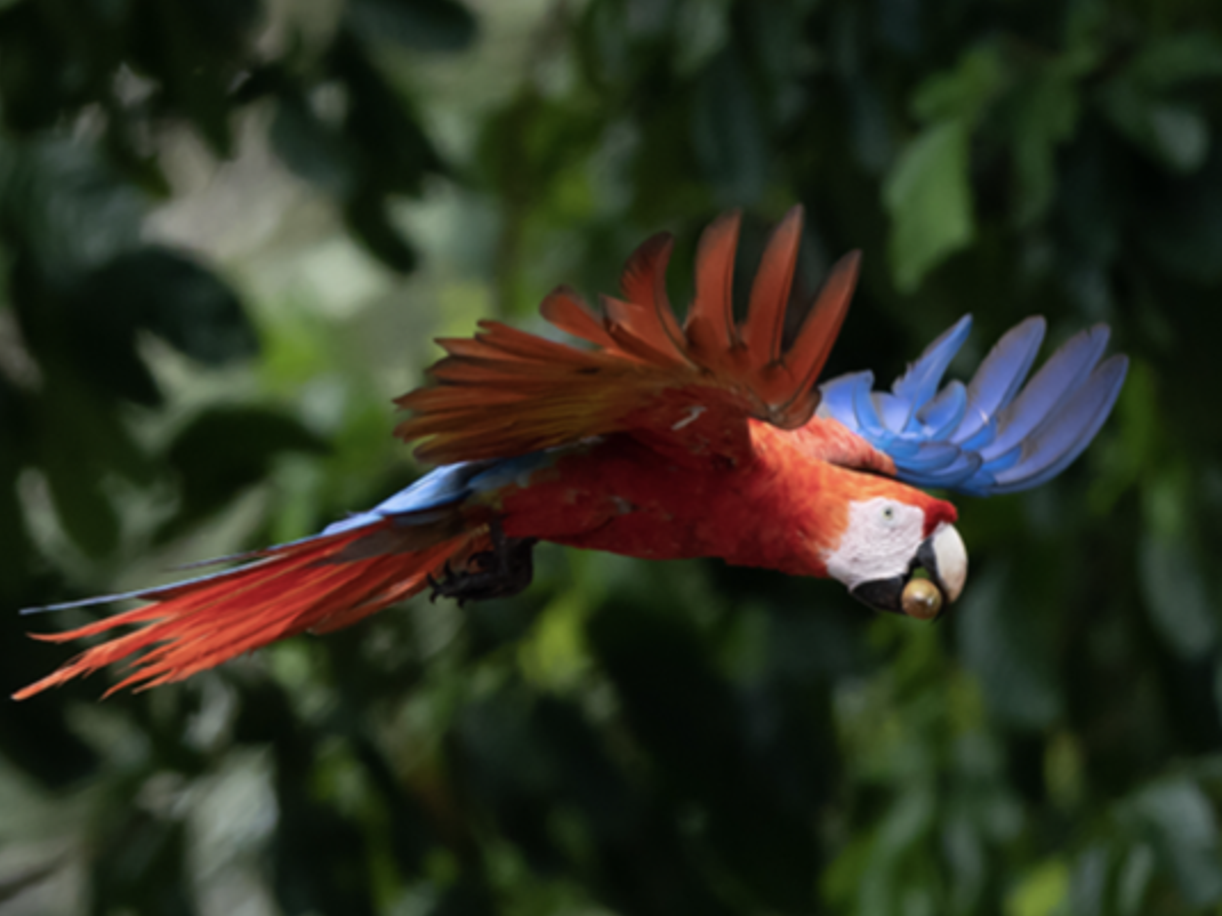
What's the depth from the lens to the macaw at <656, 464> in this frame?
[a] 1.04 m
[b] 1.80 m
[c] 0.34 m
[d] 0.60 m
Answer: [b] 1.80 m
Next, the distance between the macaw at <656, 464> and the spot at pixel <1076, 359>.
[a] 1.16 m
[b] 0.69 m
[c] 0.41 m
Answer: [c] 0.41 m
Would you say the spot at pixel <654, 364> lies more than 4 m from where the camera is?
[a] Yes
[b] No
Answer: [b] No
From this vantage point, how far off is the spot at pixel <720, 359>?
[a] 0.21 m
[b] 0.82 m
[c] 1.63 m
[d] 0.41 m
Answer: [c] 1.63 m
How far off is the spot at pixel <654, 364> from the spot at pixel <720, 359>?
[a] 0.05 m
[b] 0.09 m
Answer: [a] 0.05 m
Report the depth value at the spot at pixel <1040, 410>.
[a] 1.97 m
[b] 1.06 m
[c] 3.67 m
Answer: [a] 1.97 m
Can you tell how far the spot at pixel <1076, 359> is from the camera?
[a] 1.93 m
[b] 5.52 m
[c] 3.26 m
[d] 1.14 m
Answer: [a] 1.93 m
